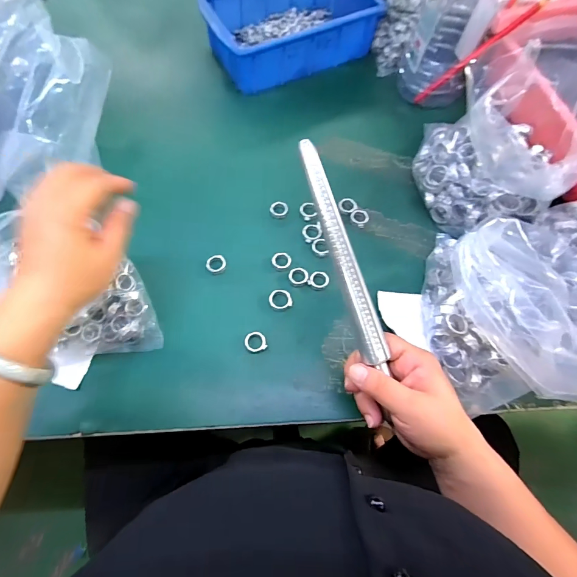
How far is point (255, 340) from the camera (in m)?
0.350
